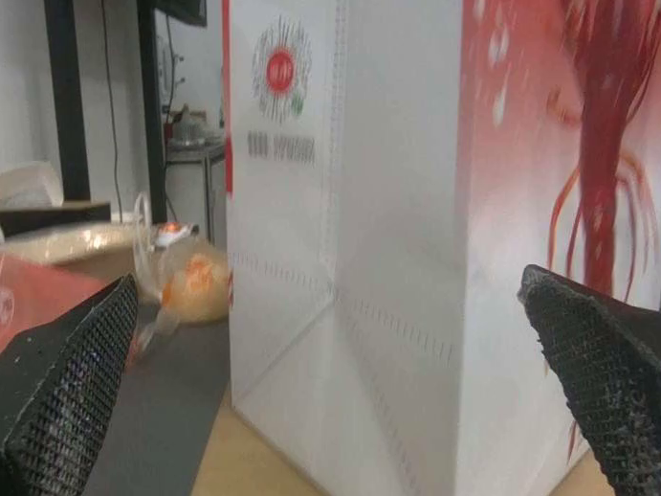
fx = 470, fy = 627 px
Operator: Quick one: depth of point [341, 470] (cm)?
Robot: Approx. 24.7 centimetres.
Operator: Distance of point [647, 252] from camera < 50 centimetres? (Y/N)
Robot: Y.
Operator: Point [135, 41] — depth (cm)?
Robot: Approx. 129.2 centimetres.
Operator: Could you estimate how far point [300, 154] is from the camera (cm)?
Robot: Approx. 25.4 centimetres.
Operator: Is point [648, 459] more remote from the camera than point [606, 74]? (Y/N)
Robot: N.
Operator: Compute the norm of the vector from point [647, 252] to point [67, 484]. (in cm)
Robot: Approx. 33.4 centimetres.
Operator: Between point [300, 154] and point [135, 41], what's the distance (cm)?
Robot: Approx. 123.6 centimetres.
